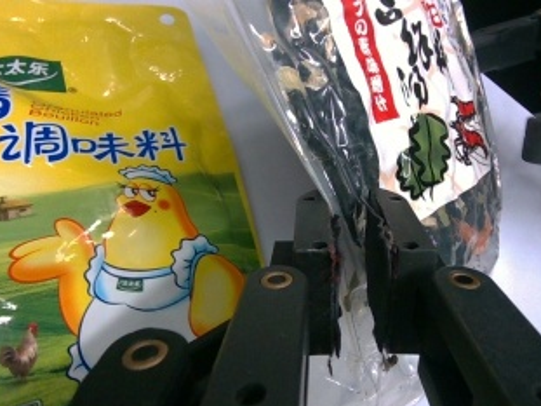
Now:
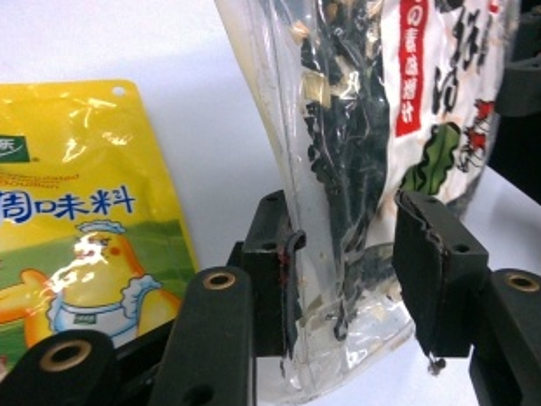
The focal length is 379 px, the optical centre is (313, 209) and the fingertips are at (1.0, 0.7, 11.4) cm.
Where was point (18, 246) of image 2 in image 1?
[51, 189]
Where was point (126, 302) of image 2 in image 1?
[177, 267]
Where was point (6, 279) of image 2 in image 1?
[37, 229]
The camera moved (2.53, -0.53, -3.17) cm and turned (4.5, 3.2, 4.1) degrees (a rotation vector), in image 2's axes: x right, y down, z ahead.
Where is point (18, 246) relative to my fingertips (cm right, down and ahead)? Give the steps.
In image 1: (51, 189)
Lens distortion: small
With the camera's turn undone = (51, 189) rotated by (-4.5, -3.2, -4.1) degrees = (18, 239)
Disparity in y = 239 − 246 = -7 px, too small to triangulate
Depth by eye ≈ 14.4 cm
Right of the camera = (x − centre x) × depth / focal length = (18 − 313) × 14.4 / 379 = -11.2 cm
Down from the camera = (y − centre y) × depth / focal length = (246 − 209) × 14.4 / 379 = 1.4 cm
Offset = (right, down, depth) − fingertips = (-11.2, 1.4, 14.4) − (1.0, 0.7, 11.4) = (-12.2, 0.7, 3.0) cm
Between the fingers? no
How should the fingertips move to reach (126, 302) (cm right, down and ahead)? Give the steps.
In image 1: (177, 267)
Lens distortion: small
With the camera's turn undone = (177, 267) rotated by (-4.5, -3.2, -4.1) degrees = (156, 310)
Disparity in x = 156 − 126 = 30 px
Pixels from centre = 156 − 313 = -157 px
Depth = (focal length × move right − pixels from centre × move ahead) / disparity = (379 × 2.53 − (-157) × (-3.17)) / 30 = (958.87 − 497.69) / 30 = 461.18 / 30 = 15.4 cm
Right of the camera = (x − centre x) × depth / focal length = (126 − 313) × 15.4 / 379 = -7.6 cm
Down from the camera = (y − centre y) × depth / focal length = (302 − 209) × 15.4 / 379 = 3.8 cm
Offset = (right, down, depth) − fingertips = (-7.6, 3.8, 15.4) − (1.0, 0.7, 11.4) = (-8.6, 3.1, 4.0) cm
Between the fingers? no
